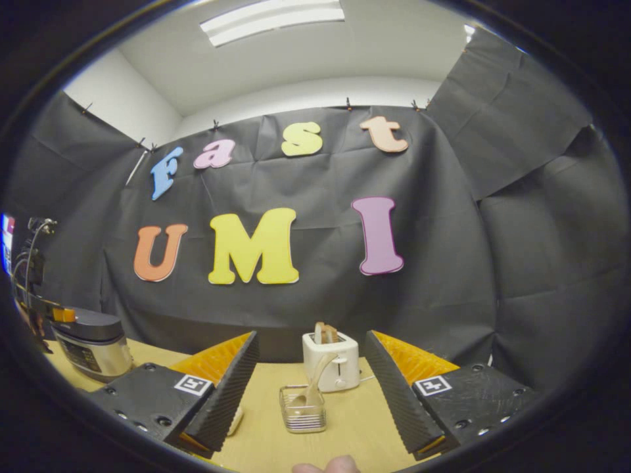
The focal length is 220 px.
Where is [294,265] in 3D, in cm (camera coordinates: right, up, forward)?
(-6.8, -10.7, 70.5)

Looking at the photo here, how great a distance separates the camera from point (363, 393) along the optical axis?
1.238 ft

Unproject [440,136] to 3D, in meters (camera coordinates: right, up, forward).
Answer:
(0.632, 0.596, 0.858)

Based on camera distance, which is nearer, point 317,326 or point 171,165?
point 317,326

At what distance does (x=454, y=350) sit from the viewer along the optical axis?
0.531m

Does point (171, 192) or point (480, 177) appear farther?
point (171, 192)

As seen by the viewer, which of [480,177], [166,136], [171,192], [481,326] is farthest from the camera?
[166,136]

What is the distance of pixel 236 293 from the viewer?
68.8 centimetres

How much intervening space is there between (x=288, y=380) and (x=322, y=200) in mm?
705

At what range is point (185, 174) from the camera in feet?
3.170

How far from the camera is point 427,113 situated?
3.198ft

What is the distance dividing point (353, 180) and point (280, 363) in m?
0.819

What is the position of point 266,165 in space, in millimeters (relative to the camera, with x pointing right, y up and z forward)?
(-216, 366, 914)

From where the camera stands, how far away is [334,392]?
0.396 m

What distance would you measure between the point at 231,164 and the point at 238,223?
0.388 metres

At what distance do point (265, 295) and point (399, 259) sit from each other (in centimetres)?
46.4

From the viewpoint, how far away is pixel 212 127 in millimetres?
1144

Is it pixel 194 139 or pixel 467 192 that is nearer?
pixel 467 192

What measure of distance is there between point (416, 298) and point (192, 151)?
1.409 meters

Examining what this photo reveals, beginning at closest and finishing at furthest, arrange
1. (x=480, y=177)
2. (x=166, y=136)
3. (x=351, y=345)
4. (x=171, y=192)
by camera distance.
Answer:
(x=351, y=345), (x=480, y=177), (x=171, y=192), (x=166, y=136)

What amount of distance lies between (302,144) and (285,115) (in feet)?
1.125

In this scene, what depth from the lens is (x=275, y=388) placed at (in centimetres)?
43.6

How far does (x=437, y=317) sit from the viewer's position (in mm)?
601
